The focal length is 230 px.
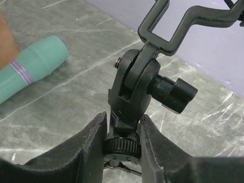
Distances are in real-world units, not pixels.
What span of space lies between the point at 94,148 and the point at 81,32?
305mm

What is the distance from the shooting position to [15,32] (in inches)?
14.24

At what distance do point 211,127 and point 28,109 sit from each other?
245 mm

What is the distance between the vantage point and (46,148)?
0.916ft

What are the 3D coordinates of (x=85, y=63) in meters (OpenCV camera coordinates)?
(-0.053, -0.041, 0.344)

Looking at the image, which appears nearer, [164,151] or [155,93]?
[164,151]

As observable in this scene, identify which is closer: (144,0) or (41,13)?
(144,0)

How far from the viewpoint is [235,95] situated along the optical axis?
13.24 inches

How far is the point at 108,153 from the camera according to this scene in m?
0.124

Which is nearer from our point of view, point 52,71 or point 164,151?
point 164,151

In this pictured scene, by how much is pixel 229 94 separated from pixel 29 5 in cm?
35.6

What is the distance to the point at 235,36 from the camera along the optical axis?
279mm

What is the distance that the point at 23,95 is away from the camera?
1.019 feet

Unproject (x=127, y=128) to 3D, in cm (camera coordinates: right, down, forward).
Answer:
(0.3, 2.1, 12.9)

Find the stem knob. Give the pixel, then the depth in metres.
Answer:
(123, 147), 0.124 metres

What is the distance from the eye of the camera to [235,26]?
27.0cm

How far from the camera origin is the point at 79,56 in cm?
35.0

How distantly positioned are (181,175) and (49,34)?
0.366m
